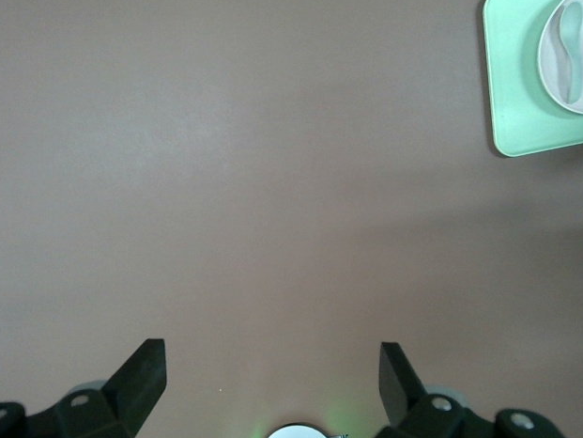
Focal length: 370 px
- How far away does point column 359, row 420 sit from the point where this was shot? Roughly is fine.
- 71cm.
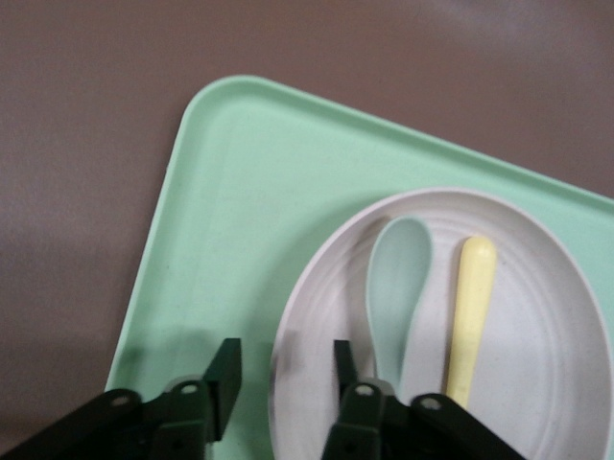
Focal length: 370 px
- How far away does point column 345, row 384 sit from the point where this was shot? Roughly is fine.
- 13cm.
